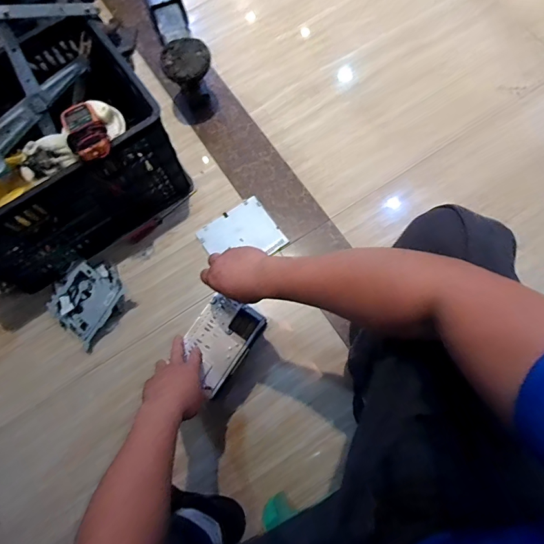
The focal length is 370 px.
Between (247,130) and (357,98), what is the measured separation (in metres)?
0.32

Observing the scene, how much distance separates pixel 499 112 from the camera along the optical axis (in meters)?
1.02

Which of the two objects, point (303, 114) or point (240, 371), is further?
point (303, 114)

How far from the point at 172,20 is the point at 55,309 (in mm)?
822

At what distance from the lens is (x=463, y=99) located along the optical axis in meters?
1.05

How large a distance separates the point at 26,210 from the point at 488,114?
1.16 m

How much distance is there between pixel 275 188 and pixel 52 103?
531mm

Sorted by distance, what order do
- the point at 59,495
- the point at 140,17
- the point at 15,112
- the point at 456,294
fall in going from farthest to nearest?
the point at 140,17 → the point at 59,495 → the point at 15,112 → the point at 456,294

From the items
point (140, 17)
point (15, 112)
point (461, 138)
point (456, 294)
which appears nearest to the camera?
point (456, 294)

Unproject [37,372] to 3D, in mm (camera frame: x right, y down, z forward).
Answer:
(-614, 263, 979)

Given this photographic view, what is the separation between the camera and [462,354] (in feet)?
1.04

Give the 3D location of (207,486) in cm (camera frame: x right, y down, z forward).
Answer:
(-12.9, 42.9, 75.0)

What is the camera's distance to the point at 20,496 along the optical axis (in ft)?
2.75

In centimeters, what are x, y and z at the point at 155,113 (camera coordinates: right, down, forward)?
(-22.1, -30.0, 70.9)

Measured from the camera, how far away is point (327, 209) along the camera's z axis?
3.080 ft

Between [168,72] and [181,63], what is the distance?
0.04 m

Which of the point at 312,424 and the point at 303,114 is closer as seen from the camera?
the point at 312,424

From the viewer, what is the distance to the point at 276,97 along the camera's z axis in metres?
1.05

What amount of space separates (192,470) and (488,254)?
0.68 m

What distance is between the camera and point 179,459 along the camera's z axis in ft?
2.52

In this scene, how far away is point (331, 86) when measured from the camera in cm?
104.4

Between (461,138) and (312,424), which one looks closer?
(312,424)

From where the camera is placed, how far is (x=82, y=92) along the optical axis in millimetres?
889
